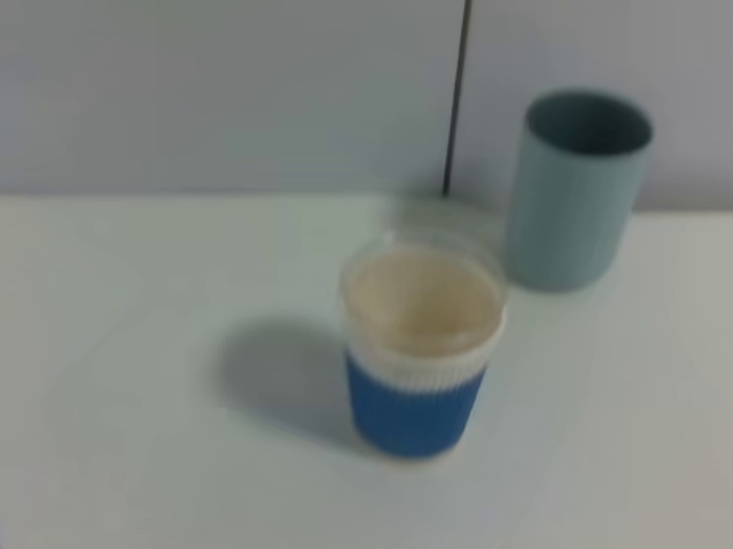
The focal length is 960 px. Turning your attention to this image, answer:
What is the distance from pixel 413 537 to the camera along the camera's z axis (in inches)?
16.87

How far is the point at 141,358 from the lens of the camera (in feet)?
1.68

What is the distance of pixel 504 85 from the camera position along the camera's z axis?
636 mm

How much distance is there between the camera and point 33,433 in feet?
1.52

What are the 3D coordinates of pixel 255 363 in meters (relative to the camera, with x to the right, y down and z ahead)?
(-0.060, 0.048, 0.514)

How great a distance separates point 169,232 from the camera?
0.62 meters

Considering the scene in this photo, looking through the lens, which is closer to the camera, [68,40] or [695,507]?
[695,507]

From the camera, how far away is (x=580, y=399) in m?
0.51

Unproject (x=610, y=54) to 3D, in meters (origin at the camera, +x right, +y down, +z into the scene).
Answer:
(0.155, -0.140, 0.625)

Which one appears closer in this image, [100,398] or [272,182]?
[100,398]

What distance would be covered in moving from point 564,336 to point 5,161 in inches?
15.29

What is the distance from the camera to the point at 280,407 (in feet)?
1.60

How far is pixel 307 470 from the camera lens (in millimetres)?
454

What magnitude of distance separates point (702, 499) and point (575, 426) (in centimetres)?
6.6

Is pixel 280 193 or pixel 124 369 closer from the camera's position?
pixel 124 369

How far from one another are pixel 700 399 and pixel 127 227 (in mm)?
359

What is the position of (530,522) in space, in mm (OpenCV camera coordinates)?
(74, 113, 439)

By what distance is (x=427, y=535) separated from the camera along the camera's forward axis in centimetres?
43.0

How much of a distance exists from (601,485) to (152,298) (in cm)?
26.9

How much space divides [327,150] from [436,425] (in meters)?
0.27

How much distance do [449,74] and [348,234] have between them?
122mm
